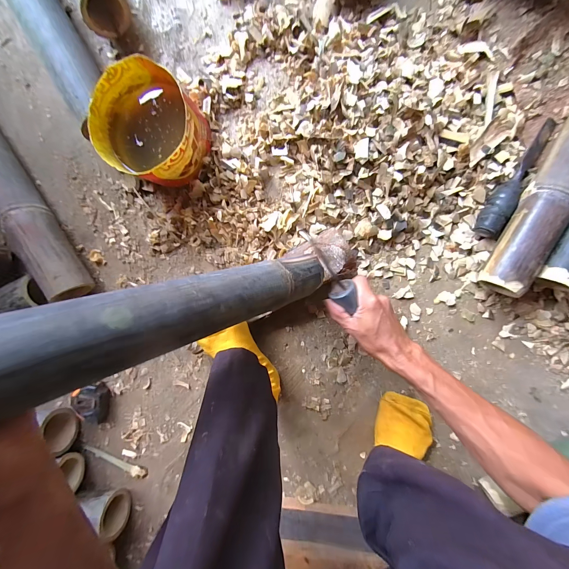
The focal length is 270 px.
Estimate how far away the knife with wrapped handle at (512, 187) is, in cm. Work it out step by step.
Edges: (552, 118), (480, 238)
Real span ~ 21.3 cm
Span in pixels = sqrt((552 - 480)**2 + (238 - 118)**2) = 140 px
Depth = focal length * real span / span in pixels = 270 * 21.3 / 140 = 41.1 cm
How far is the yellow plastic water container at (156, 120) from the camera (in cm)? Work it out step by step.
Edges: (147, 57), (147, 181)
Real span ~ 19.7 cm
Span in pixels = 181 - 57 = 124 px
Depth = focal length * real span / span in pixels = 270 * 19.7 / 124 = 42.9 cm
